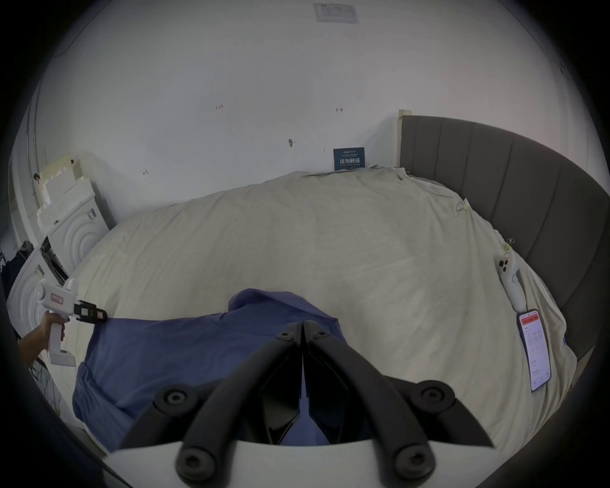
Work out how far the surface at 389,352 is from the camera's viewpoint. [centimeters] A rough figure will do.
20 cm
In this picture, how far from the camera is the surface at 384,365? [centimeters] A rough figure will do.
19 cm
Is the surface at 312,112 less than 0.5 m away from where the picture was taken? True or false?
false
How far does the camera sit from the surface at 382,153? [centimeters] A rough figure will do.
89 cm
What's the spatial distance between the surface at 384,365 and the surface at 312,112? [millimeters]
1000 mm
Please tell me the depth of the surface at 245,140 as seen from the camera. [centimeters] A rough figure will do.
81 cm
